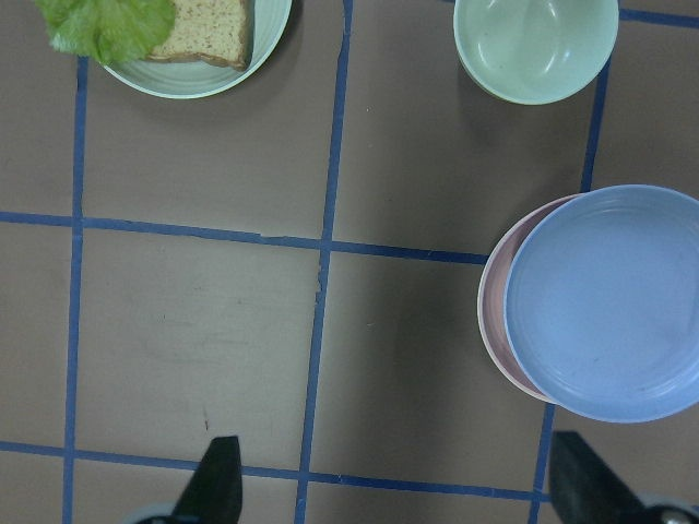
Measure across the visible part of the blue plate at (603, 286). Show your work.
Real size ≈ 20.9 cm
Opposite edges: (601, 189), (601, 419)
Size in the image = 419 - 189 = 230 px
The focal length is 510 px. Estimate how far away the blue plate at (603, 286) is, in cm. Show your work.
Depth = focal length · real size / size in the image = 510 · 20.9 / 230 = 46.3 cm
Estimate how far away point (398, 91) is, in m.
0.475
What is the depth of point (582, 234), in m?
0.477
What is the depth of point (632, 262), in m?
0.485
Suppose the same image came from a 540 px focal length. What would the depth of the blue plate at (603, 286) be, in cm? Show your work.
Depth = focal length · real size / size in the image = 540 · 20.9 / 230 = 49.1 cm
